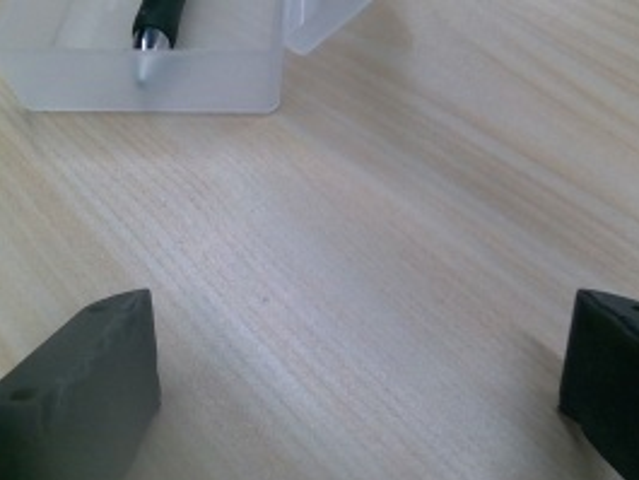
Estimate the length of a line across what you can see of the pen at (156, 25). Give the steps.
Physical size ≈ 1.1 cm
Edge pixels: (133, 25), (177, 25)
Apparent size = 177 − 133 = 44 px
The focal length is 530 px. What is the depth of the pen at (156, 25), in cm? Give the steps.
Depth = focal length × physical size ÷ apparent size = 530 × 1.1 ÷ 44 = 13.2 cm
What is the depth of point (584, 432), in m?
0.099
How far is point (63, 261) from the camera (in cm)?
11.7
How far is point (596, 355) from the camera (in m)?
0.081
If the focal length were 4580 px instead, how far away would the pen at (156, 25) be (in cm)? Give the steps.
Depth = focal length × physical size ÷ apparent size = 4580 × 1.1 ÷ 44 = 114.5 cm
